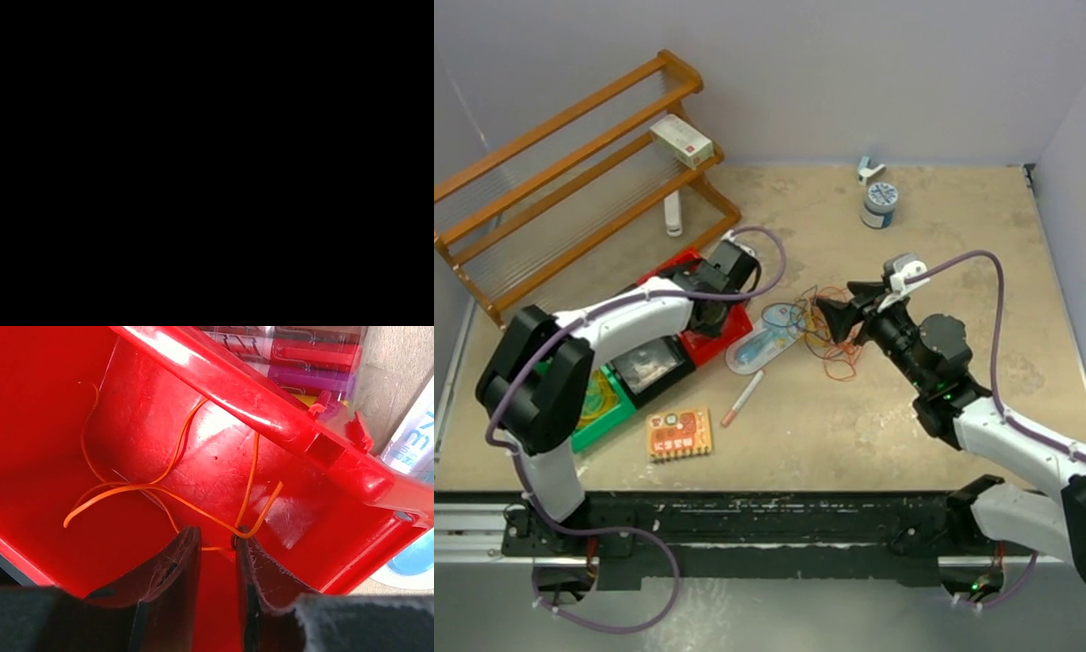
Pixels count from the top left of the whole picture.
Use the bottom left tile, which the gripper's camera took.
What's the horizontal offset of the red bin at (248,403) from the tool tip in this view?
right 0.4 inches

